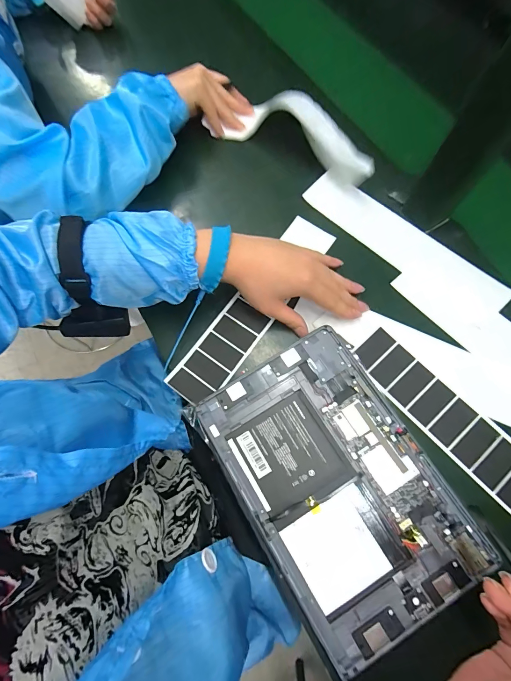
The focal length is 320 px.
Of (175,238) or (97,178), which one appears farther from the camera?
(97,178)

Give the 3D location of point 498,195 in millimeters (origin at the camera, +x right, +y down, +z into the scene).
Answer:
(298, -179, 406)

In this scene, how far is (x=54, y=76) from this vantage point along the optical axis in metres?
0.55

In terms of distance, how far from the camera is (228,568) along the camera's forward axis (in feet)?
1.03

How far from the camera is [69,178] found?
36.8cm

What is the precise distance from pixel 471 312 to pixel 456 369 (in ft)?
0.23

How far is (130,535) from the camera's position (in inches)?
10.86

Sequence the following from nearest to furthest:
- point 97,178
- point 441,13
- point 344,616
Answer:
point 344,616
point 97,178
point 441,13

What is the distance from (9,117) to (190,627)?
0.51 m

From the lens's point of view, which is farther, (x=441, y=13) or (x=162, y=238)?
(x=441, y=13)

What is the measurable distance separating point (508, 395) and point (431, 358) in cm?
8.1

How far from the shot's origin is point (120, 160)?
0.39m

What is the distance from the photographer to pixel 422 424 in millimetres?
342

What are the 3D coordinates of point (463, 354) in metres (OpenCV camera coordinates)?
(0.225, 0.016, 0.358)

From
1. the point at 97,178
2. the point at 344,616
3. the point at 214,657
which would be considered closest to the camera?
the point at 214,657

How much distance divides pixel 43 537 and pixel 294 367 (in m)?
0.24

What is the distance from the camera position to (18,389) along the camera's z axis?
200mm

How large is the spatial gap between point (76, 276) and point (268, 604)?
1.581 feet

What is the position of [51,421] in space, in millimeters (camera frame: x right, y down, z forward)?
(-140, 56, 214)

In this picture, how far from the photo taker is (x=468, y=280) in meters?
0.38

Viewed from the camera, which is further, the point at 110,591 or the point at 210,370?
the point at 210,370

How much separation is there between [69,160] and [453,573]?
0.57 m

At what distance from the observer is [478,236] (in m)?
0.44
